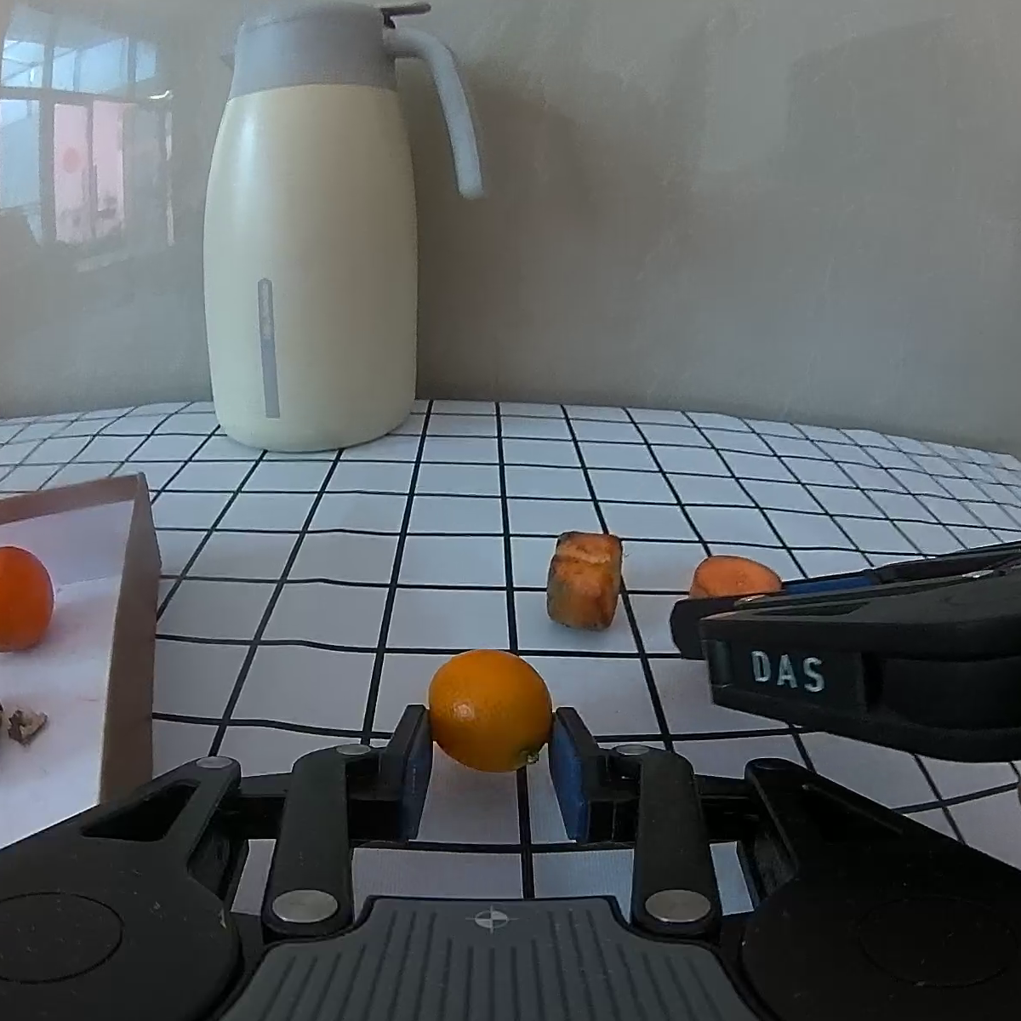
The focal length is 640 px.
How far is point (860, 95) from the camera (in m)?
0.327
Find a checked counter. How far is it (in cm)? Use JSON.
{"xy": [789, 485], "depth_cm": 36.1}
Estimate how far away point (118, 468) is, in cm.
34.1
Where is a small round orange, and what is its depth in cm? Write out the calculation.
Pixel: (490, 710)
Opposite edges: (482, 772), (496, 650)
Apparent size = √((496 - 482)² + (772 - 650)²) = 123 px
True size ≈ 2.9 cm
Depth = focal length · true size / apparent size = 640 · 2.9 / 123 = 15.1 cm
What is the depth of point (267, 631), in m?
0.229
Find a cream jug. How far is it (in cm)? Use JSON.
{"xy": [310, 262], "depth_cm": 30.1}
